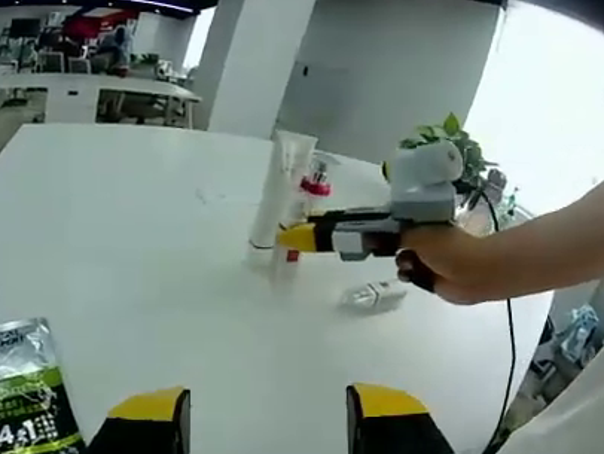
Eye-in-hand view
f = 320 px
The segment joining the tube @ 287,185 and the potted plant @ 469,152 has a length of 91.2 centimeters.
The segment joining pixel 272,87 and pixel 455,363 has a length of 284.9 centimeters.
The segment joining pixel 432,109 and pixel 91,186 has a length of 264.5 centimeters.
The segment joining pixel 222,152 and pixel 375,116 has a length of 230.1 centimeters.
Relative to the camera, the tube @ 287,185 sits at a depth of 37.6 centimeters.
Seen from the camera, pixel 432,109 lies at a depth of 242.0 centimeters.
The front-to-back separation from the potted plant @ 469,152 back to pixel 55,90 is 51.3 centimeters.
